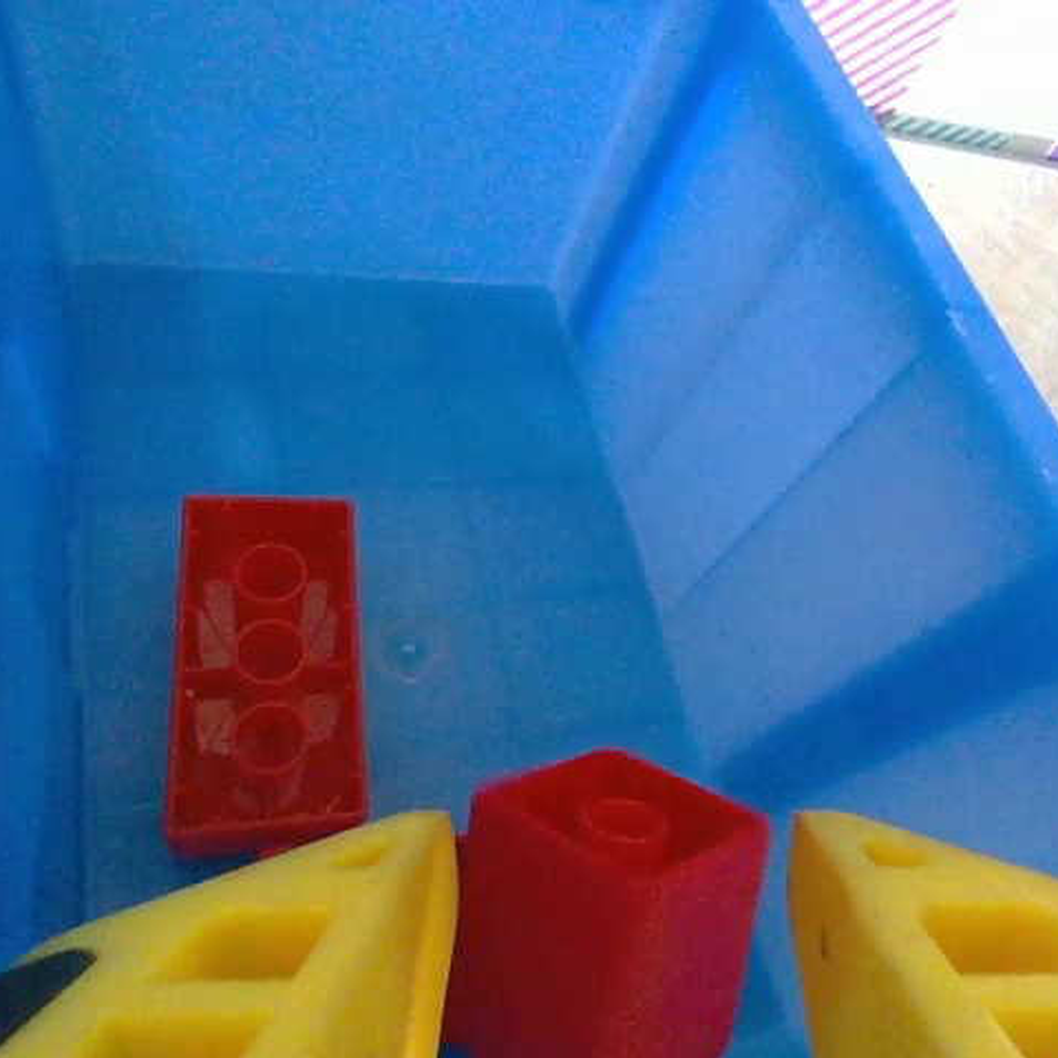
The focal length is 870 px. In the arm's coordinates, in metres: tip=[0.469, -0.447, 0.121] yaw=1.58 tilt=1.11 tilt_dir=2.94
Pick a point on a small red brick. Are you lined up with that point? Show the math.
Small red brick: pixel (610, 915)
Going straight down, the gripper lands at: (621, 861)
Offset right in the picture ≈ -0.007 m
Offset up in the picture ≈ -0.009 m
Picture right, in the arm's axes = (cos(yaw), sin(yaw)) = (cos(1.58), sin(1.58)) = (-0.009, 1.000)
Picture up, in the arm's axes = (-sin(yaw), cos(yaw)) = (-1.000, -0.009)
Move = offset right × picture right + offset up × picture up = -0.007 × (-0.009, 1.000) + (-0.009) × (-1.000, -0.009) = (0.009, -0.007) m
Target = tip + move = (0.469, -0.447) + (0.009, -0.007) = (0.478, -0.454) m
Distance to move = √(0.009² + (-0.007)²) = 0.011 m
Lined up (within 0.02 m)? 0.011 < 0.02, so yes
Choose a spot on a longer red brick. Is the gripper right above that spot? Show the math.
Longer red brick: pixel (266, 674)
Going straight down, the gripper lands at: (621, 861)
Offset right in the picture ≈ -0.042 m
Offset up in the picture ≈ 0.046 m
Picture right, in the arm's axes = (cos(yaw), sin(yaw)) = (cos(1.58), sin(1.58)) = (-0.009, 1.000)
Picture up, in the arm's axes = (-sin(yaw), cos(yaw)) = (-1.000, -0.009)
Move = offset right × picture right + offset up × picture up = -0.042 × (-0.009, 1.000) + 0.046 × (-1.000, -0.009) = (-0.046, -0.042) m
Target = tip + move = (0.469, -0.447) + (-0.046, -0.042) = (0.423, -0.489) m
Distance to move = √((-0.046)² + (-0.042)²) = 0.062 m
Lined up (within 0.02 m)? 0.062 ≥ 0.02, so no
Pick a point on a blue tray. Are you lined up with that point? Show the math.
Blue tray: pixel (893, 509)
Going straight down, the gripper lands at: (621, 861)
Offset right in the picture ≈ 0.050 m
Offset up in the picture ≈ 0.062 m
Picture right, in the arm's axes = (cos(yaw), sin(yaw)) = (cos(1.58), sin(1.58)) = (-0.009, 1.000)
Picture up, in the arm's axes = (-sin(yaw), cos(yaw)) = (-1.000, -0.009)
Move = offset right × picture right + offset up × picture up = 0.050 × (-0.009, 1.000) + 0.062 × (-1.000, -0.009) = (-0.062, 0.049) m
Target = tip + move = (0.469, -0.447) + (-0.062, 0.049) = (0.407, -0.398) m
Distance to move = √((-0.062)² + 0.049²) = 0.079 m
Lined up (within 0.02 m)? 0.079 ≥ 0.02, so no
